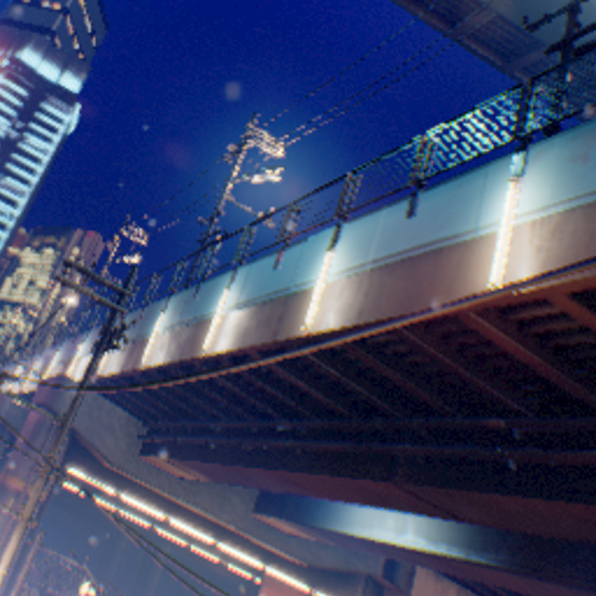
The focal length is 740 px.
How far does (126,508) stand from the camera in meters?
46.7

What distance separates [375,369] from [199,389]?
10.2 metres

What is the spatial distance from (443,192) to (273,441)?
10.5 metres

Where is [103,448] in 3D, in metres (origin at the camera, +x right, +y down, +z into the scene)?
(-8.06, 5.84, 31.05)

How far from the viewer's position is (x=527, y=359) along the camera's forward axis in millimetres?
13133

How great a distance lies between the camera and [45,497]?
30259mm

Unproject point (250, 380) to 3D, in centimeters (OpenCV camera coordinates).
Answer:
(-156, 210, 2204)

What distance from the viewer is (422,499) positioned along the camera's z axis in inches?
728

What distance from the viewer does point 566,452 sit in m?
14.0

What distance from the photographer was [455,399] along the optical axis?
16.6 m

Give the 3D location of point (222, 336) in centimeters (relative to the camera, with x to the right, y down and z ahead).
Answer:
(-209, 84, 1970)

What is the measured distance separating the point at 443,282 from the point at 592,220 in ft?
8.81

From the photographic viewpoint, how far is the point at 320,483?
71.0 feet

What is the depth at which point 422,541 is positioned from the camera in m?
25.1

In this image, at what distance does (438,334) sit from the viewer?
1453cm
